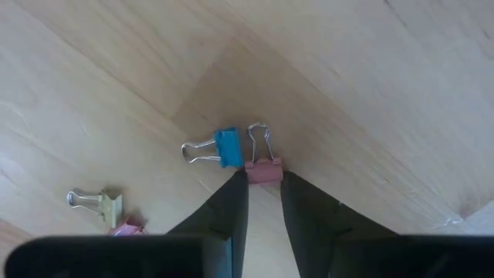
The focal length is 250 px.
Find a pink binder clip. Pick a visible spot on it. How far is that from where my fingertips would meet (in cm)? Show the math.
Where the fingertips would meet: at (271, 181), depth ≈ 10.9 cm
Pink binder clip: at (263, 169), depth ≈ 9.3 cm
Forward = object depth - fingertip depth = 9.3 - 10.9 = -1.6 cm
Right of the fingertips ≈ -0.5 cm
Down from the fingertips ≈ -0.7 cm
Total distance = sqrt(forward^2 + right^2 + down^2) = sqrt((-1.6)^2 + (-0.5)^2 + (-0.7)^2) = 1.8 cm
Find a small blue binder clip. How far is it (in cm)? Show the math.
Pixel: (225, 139)
Edges: (183, 156), (239, 146)
Apparent span = sqrt((239 - 183)^2 + (156 - 146)^2) = 57 px
True span ≈ 2.2 cm
Distance from the camera = focal length * true span / apparent span = 250 * 2.2 / 57 = 9.6 cm
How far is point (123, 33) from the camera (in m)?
0.083
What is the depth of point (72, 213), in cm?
10.4
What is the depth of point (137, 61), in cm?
8.5
